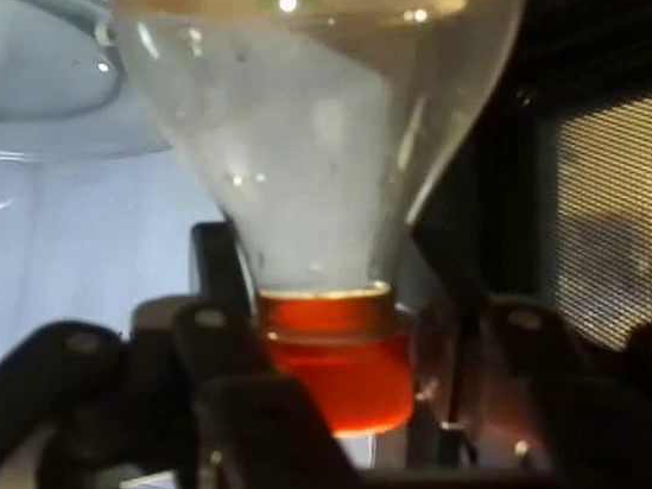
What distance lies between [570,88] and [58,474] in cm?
30.5

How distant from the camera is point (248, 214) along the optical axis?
0.148 meters

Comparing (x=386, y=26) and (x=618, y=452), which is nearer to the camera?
(x=618, y=452)

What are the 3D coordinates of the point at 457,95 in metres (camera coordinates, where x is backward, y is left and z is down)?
(-0.143, -0.020, -0.024)

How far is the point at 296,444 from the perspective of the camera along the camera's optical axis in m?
0.094

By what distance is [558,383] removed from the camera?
4.38 inches

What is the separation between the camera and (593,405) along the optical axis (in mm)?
107

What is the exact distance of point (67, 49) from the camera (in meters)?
0.387

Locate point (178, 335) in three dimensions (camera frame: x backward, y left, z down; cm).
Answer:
(-12.3, 2.1, 1.3)

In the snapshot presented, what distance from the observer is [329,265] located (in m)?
0.151

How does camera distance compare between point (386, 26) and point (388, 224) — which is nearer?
point (386, 26)

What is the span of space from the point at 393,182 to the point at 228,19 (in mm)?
38

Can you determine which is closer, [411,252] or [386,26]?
[386,26]

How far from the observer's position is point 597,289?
359 mm

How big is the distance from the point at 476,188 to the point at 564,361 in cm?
27.1

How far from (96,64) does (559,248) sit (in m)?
0.221

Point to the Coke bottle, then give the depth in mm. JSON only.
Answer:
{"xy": [317, 37], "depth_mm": 129}

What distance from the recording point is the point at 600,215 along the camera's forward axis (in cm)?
36.1
